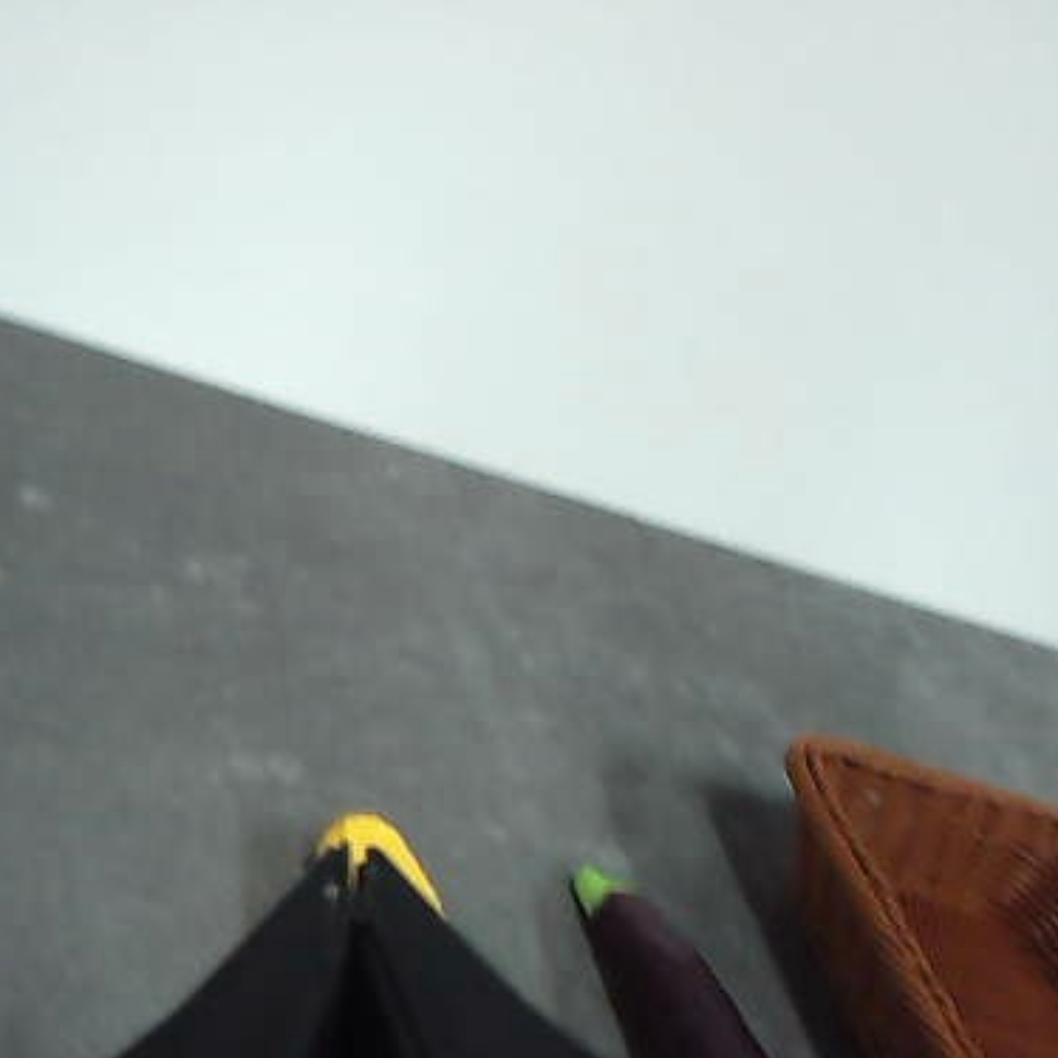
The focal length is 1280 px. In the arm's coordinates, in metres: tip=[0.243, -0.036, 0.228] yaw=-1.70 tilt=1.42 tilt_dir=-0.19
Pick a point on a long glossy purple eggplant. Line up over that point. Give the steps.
Long glossy purple eggplant: at (700, 1056)
Spot straight below the gripper: below the image
Error right in the image ≈ 0.204 m
Error up in the image ≈ 0.202 m
Image right, in the arm's axes = (cos(yaw), sin(yaw)) = (cos(-1.70), sin(-1.70)) = (-0.129, -0.992)
Image up, in the arm's axes = (-sin(yaw), cos(yaw)) = (0.992, -0.129)
Move = error right × image right + error up × image up = 0.204 × (-0.129, -0.992) + 0.202 × (0.992, -0.129) = (0.174, -0.228) m
Target = tip + move = (0.243, -0.036) + (0.174, -0.228) = (0.417, -0.264) m
Length of the move = √(0.174² + (-0.228)²) = 0.287 m
Lined up before moving (within 0.02 m)? 0.287 ≥ 0.02, so no
